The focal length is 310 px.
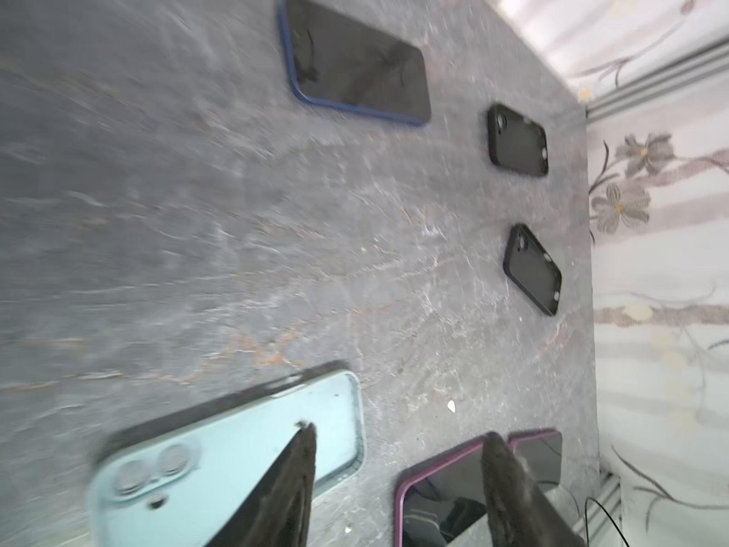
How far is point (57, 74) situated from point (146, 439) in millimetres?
177

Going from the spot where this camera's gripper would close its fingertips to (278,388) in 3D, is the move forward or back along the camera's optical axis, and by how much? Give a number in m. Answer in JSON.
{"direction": "forward", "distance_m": 0.123}

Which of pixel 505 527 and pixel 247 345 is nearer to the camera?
pixel 505 527

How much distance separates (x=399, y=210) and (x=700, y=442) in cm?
68.1

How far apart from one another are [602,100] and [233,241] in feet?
2.622

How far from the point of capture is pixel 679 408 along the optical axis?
500 mm

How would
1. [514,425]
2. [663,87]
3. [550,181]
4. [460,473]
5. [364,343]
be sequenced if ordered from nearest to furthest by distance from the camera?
[364,343] → [460,473] → [514,425] → [550,181] → [663,87]

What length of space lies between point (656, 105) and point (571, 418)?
600mm

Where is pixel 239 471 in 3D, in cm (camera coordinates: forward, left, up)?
(20.1, 7.6, -11.4)

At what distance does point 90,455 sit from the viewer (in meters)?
0.167

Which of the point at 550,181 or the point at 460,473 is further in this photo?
the point at 550,181

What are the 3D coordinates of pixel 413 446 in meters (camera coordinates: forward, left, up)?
(0.280, -0.047, -0.149)

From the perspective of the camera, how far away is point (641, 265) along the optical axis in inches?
21.84

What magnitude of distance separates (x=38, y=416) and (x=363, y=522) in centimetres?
21.4

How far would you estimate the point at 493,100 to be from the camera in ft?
1.263

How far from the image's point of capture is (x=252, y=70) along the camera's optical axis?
216 millimetres

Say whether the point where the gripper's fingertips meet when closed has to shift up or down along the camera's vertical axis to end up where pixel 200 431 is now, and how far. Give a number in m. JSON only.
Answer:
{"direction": "down", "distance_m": 0.036}

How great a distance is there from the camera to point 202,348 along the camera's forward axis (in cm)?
19.4

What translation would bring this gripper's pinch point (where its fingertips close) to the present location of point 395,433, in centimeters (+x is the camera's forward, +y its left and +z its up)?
(17.6, -1.9, -8.3)

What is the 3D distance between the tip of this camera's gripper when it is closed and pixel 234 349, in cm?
14.2

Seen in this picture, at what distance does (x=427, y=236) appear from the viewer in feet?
0.996

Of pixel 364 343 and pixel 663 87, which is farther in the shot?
pixel 663 87

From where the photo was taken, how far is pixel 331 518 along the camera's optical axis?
0.234 meters

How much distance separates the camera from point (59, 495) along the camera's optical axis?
0.161 m

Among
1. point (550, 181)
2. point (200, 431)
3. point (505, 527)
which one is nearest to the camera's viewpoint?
point (505, 527)

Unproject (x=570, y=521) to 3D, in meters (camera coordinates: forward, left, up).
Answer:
(0.449, -0.325, -0.365)

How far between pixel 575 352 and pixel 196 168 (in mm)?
583
